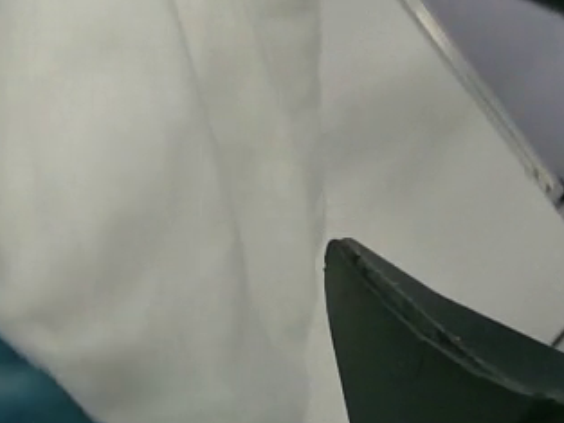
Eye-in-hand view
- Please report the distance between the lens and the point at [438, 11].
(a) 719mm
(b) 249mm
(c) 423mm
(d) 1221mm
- (a)
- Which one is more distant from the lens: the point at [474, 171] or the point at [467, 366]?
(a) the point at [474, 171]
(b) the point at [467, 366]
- (a)
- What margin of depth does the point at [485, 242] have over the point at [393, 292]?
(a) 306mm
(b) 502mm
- (b)
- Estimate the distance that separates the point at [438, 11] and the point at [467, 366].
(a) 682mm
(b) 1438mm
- (a)
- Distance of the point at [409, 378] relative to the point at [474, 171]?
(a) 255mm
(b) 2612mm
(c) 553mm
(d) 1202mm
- (c)
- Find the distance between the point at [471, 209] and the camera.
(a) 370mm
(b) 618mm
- (b)
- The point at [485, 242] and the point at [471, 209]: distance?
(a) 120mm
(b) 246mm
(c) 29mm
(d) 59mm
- (c)
